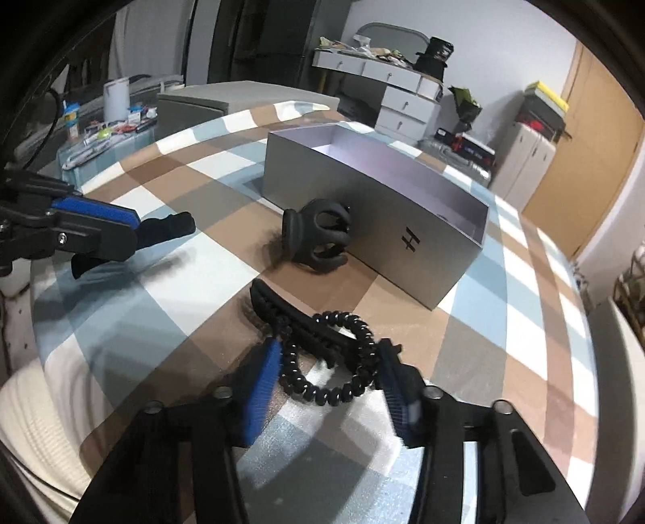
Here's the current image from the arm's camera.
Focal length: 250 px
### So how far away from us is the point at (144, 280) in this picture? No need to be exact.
13 centimetres

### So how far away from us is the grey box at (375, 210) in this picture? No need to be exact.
16 centimetres

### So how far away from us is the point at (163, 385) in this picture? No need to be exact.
10 centimetres

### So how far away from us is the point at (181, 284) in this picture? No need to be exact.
14 centimetres

